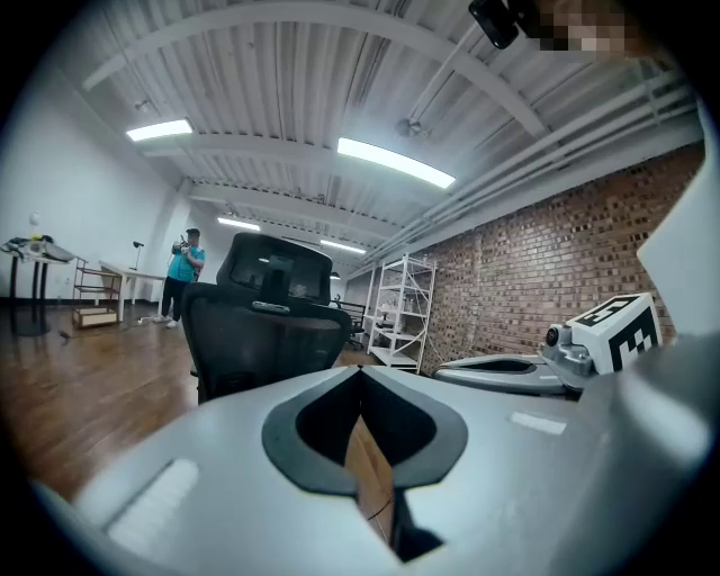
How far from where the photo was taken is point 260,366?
47.6 cm

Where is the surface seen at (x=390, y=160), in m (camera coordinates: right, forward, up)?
(0.283, 1.384, 1.179)

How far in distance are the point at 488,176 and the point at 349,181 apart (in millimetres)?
2120

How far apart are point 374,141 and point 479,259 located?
6.830 feet

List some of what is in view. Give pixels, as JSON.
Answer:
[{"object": "brick wall", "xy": [540, 270]}]

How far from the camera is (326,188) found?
2.965 meters

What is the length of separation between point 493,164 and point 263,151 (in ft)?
9.903

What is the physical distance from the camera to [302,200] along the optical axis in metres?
3.436

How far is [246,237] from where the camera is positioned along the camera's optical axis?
392 mm

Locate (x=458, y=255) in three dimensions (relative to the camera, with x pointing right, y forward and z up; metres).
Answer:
(1.529, 2.438, 0.456)

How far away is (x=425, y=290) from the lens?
2916 mm

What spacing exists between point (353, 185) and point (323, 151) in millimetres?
886

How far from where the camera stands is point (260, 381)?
19.16 inches

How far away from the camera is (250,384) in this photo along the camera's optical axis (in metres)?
0.473

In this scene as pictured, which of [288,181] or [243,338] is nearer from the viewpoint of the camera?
[243,338]

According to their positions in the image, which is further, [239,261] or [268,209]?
[268,209]

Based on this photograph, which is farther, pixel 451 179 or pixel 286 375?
pixel 451 179

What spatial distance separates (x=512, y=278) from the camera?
153.4 cm
